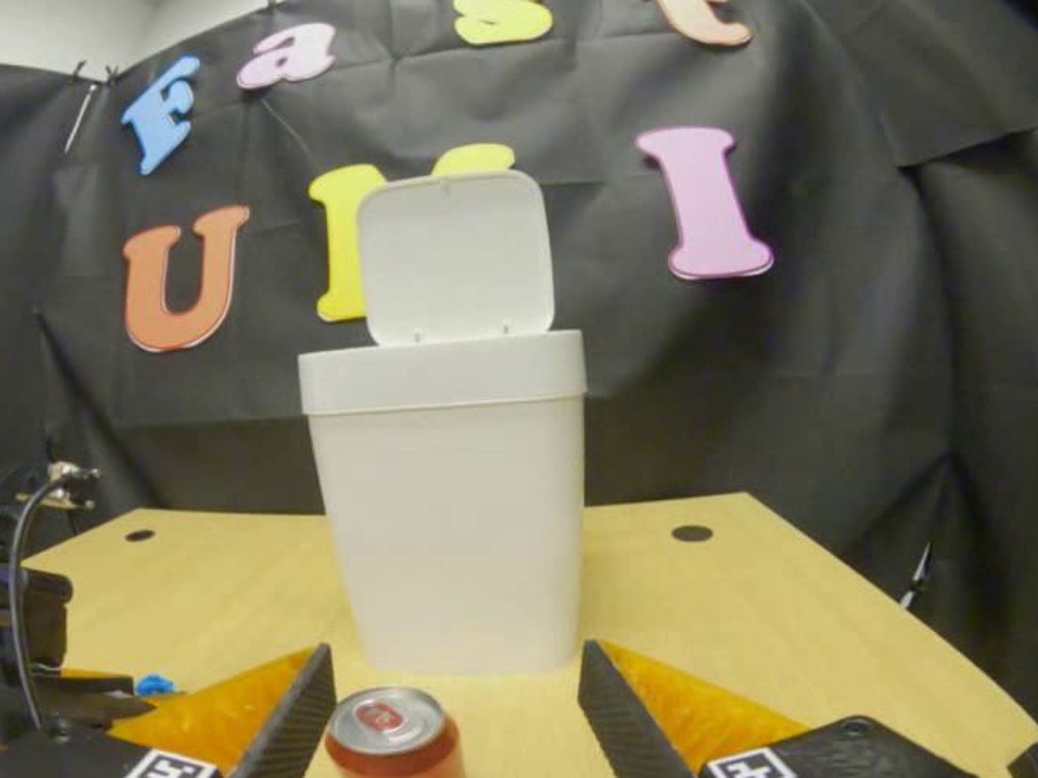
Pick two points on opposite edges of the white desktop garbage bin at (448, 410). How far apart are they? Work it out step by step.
Physical span ≈ 18.4 cm
Edges: (311, 435), (581, 417)
Span in pixels = √((581 − 311)² + (435 − 417)²) = 271 px
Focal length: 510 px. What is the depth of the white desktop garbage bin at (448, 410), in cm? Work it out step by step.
Depth = focal length × physical span ÷ span in pixels = 510 × 18.4 ÷ 271 = 34.6 cm
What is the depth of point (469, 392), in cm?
32.0
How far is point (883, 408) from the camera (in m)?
0.617
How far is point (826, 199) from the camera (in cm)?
57.4
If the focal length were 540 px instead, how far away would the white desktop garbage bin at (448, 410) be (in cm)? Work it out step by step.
Depth = focal length × physical span ÷ span in pixels = 540 × 18.4 ÷ 271 = 36.7 cm
